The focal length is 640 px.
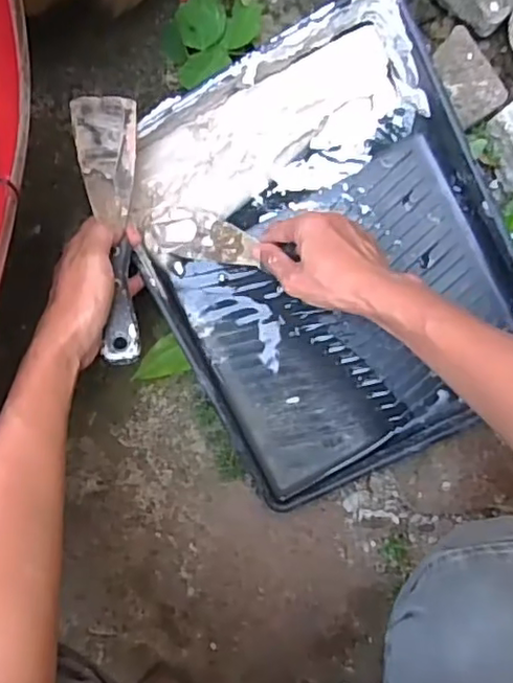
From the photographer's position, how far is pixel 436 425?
57.2 centimetres

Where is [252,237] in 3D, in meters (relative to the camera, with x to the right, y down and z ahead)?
(-0.004, -0.090, 0.566)

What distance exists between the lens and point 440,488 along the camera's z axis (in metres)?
0.60

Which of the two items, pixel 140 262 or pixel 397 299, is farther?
pixel 140 262

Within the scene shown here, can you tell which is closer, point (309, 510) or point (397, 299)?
point (397, 299)

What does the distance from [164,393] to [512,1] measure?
456 mm

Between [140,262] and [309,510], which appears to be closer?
[140,262]

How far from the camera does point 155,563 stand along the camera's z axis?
1.995ft

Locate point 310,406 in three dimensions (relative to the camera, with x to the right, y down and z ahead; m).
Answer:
(0.049, 0.060, 0.592)

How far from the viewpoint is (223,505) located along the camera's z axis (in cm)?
61.7

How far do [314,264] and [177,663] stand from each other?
406 mm

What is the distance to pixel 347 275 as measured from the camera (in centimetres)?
47.3

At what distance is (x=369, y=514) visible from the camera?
2.020ft

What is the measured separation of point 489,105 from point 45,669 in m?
0.56

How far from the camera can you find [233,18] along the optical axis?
0.59 meters

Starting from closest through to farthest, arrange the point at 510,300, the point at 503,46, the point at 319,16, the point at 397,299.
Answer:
the point at 397,299, the point at 319,16, the point at 510,300, the point at 503,46

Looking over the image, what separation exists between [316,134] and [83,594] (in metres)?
0.48

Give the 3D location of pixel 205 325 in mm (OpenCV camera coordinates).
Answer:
(-46, -14, 581)

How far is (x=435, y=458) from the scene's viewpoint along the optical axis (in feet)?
1.95

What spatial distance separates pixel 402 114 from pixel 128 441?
383 mm

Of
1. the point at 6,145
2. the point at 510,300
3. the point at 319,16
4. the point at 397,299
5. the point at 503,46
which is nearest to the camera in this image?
the point at 6,145

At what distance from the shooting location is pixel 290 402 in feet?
1.94

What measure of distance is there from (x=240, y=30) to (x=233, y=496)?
1.394ft
